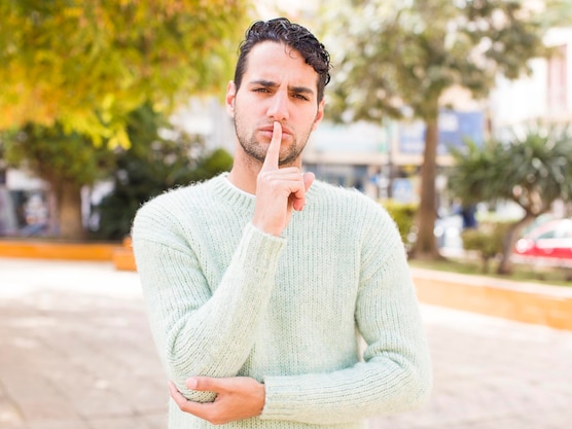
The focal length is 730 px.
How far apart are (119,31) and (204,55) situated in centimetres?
94

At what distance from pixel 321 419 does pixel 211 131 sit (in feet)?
110

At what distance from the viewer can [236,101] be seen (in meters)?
1.89

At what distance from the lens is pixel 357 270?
195 cm

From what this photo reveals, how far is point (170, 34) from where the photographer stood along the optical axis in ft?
24.0

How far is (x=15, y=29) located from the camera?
7.41 meters

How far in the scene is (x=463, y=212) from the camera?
2007cm

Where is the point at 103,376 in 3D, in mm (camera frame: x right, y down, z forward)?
(-1563, 1382, 6267)

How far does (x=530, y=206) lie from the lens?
1284 centimetres

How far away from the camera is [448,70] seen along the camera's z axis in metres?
14.7

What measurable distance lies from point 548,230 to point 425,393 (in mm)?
16604

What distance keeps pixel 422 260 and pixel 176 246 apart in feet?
47.3

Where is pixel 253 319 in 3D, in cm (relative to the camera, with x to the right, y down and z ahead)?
(-7, 24, 168)

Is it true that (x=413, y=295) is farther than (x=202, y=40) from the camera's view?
No

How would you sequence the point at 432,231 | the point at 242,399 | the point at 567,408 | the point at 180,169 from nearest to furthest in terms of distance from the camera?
the point at 242,399, the point at 567,408, the point at 432,231, the point at 180,169

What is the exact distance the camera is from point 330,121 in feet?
57.3

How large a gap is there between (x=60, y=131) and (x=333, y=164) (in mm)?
21615

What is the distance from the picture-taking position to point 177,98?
8.90 m

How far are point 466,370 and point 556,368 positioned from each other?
907mm

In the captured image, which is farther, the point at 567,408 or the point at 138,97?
the point at 138,97

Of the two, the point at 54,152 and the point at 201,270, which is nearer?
the point at 201,270

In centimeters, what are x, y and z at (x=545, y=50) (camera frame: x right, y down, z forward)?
(548, -345, 1552)

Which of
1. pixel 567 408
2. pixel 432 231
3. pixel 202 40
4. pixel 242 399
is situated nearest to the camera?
pixel 242 399
